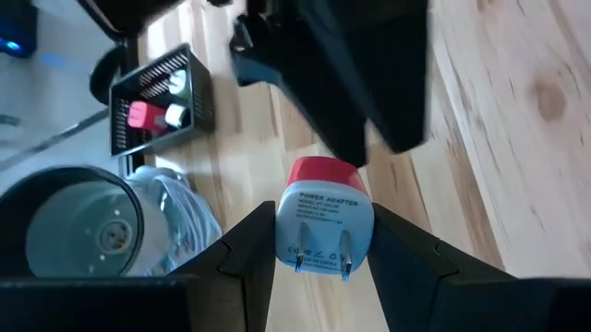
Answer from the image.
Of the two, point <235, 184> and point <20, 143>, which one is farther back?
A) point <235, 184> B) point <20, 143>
B

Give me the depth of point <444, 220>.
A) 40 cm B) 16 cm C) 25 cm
C

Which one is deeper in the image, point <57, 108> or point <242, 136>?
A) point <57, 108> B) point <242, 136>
A

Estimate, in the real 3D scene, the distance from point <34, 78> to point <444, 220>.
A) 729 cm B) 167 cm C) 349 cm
C

